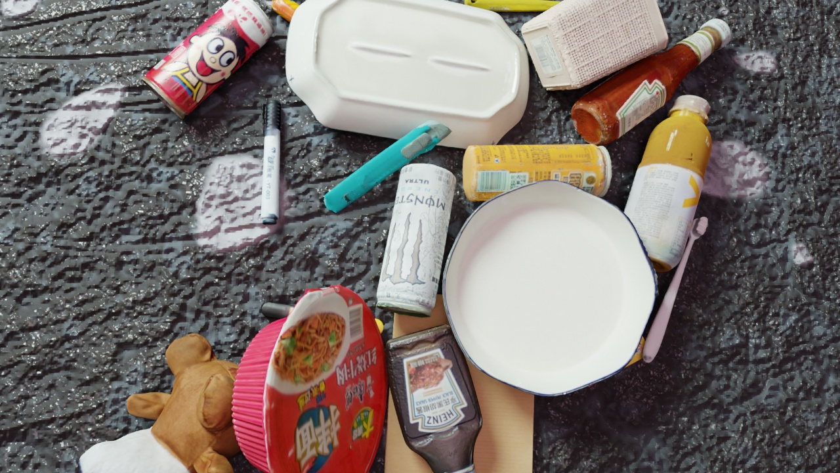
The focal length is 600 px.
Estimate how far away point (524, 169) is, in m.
0.60
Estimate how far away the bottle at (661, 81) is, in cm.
66.2
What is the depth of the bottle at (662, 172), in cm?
64.0
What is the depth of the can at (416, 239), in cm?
60.1
